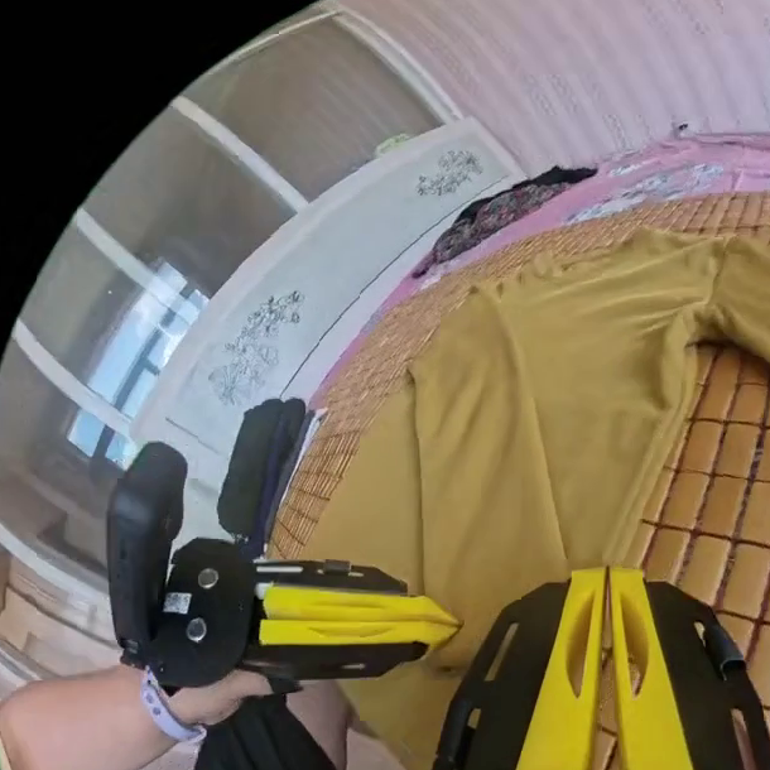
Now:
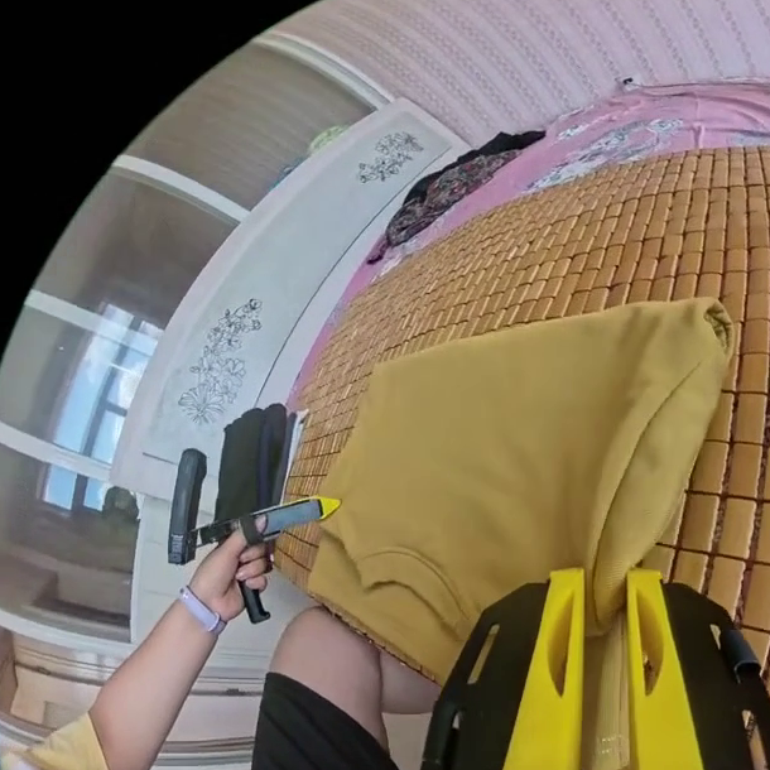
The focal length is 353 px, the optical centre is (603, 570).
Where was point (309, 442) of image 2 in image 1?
[321, 440]
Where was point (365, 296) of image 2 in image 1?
[402, 307]
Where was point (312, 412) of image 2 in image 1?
[330, 411]
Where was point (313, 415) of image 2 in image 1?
[330, 415]
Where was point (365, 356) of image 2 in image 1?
[387, 364]
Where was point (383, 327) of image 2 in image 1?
[409, 339]
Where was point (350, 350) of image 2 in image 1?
[377, 357]
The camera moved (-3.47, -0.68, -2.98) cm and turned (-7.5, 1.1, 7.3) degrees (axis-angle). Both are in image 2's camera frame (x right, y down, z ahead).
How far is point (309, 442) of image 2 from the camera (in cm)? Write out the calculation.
Match in image 1: (321, 440)
Lens distortion: too large to triangulate
Estimated depth ≈ 66.7 cm
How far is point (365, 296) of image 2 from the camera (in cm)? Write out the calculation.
Match in image 1: (402, 307)
Lens distortion: too large to triangulate
Estimated depth ≈ 79.5 cm
